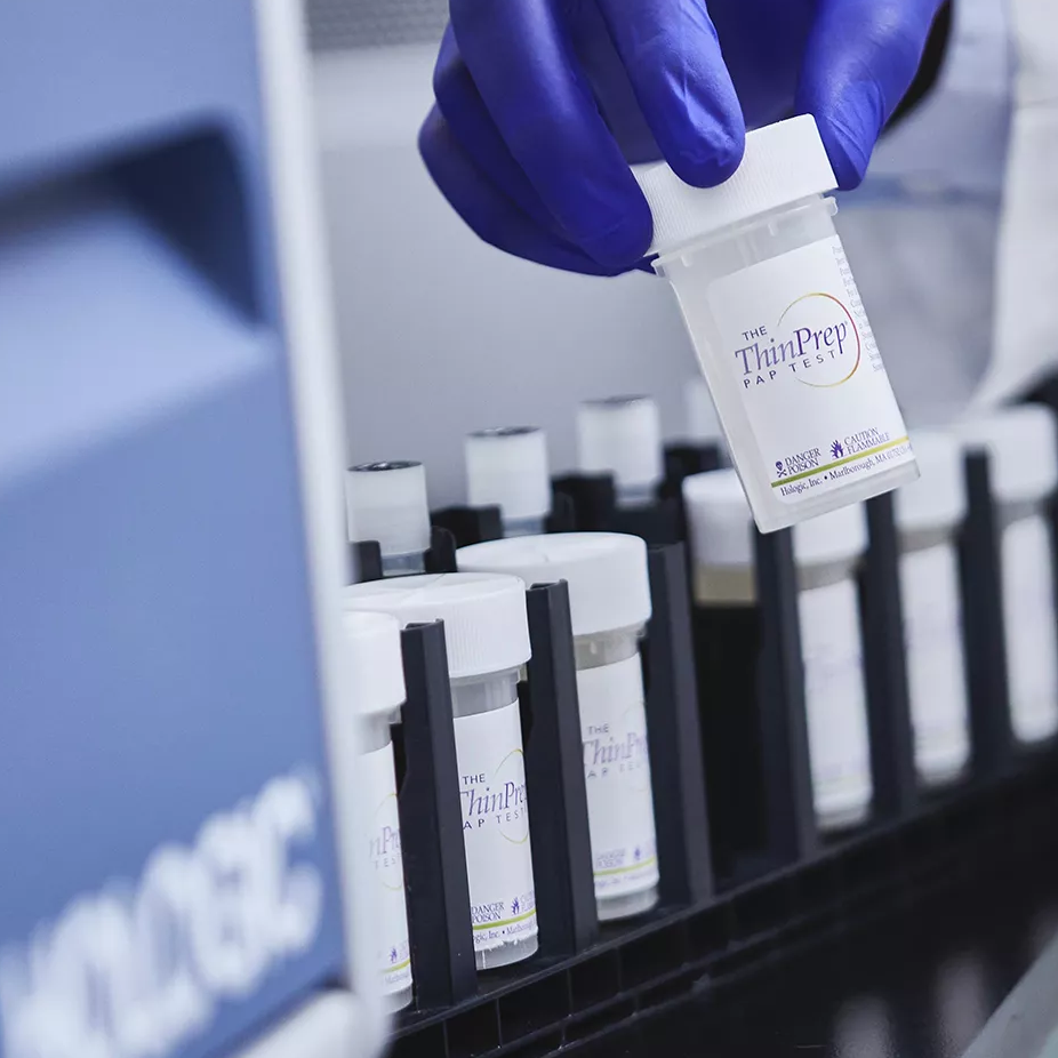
Planning a pinch grasp on the specimen vial at (778, 328): how wide is it in centimeters?
Answer:
3.1 cm
Which lies at a shorter distance from the camera: the black vial rack at (743, 774) or the specimen vial at (778, 328)?
Answer:
the specimen vial
Find the depth of the white screw cap at (584, 571). [centimeters]
Answer:
60.7 cm
